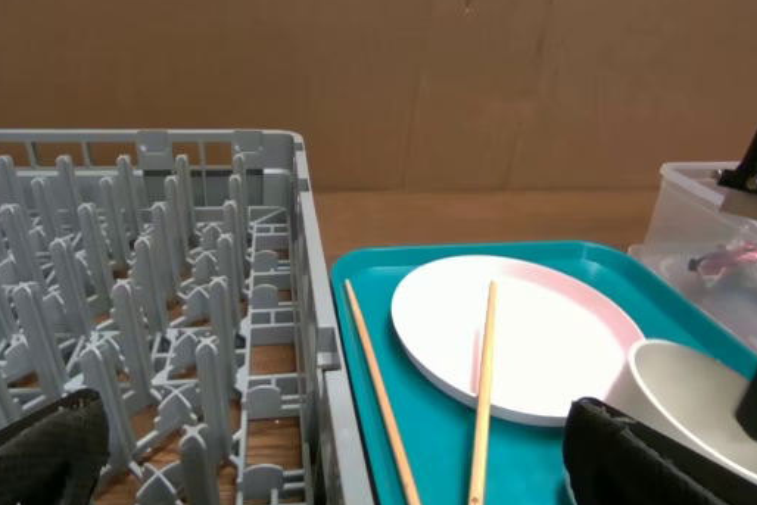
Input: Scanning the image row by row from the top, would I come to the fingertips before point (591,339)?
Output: No.
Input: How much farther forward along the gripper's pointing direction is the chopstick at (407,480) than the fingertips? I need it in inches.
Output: About 4.2 in.
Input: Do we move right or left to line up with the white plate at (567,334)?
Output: Right.
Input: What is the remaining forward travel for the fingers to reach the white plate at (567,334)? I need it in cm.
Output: About 23.3 cm.
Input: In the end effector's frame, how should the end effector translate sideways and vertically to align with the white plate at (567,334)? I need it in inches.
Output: Right 7.0 in, then down 6.0 in.
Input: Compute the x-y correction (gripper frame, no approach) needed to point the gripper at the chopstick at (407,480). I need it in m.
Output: Right 0.038 m, then down 0.157 m.
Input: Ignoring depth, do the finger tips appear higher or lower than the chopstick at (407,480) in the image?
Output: Higher.
